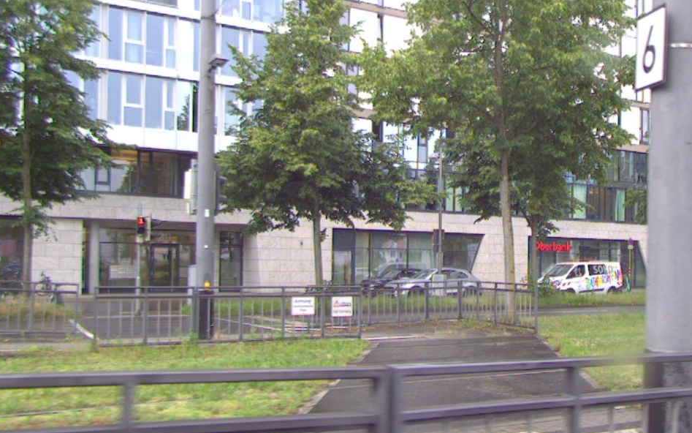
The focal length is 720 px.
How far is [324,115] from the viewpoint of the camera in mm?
27440

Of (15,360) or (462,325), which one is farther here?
(462,325)

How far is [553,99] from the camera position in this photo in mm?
17095

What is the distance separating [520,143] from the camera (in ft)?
56.4

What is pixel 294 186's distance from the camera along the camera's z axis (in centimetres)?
2665

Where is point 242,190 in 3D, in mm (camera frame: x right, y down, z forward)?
(-3875, -924, 28591)

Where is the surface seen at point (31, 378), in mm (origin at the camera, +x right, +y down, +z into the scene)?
(-3339, 1688, 8125)

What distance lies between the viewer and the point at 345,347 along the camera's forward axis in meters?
10.3

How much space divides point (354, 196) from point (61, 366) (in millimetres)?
20262

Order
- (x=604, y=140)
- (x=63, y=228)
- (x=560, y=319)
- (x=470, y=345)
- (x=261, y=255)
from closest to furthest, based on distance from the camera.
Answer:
(x=470, y=345)
(x=560, y=319)
(x=604, y=140)
(x=63, y=228)
(x=261, y=255)

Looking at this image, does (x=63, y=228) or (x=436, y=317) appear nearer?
(x=436, y=317)

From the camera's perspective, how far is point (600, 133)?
17.9 m

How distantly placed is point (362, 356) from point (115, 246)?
35987 millimetres

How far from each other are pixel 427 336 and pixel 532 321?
11.6 ft

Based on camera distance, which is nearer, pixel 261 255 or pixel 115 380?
pixel 115 380

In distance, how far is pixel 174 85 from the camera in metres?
36.8

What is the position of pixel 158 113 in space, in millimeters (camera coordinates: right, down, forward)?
(-8884, -4710, 36303)

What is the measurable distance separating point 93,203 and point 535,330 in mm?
28495

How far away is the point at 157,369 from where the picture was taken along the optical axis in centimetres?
886

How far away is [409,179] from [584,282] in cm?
1083

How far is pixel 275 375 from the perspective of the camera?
8004mm

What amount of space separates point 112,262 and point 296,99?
17856 mm

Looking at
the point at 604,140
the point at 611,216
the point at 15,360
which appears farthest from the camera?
the point at 611,216
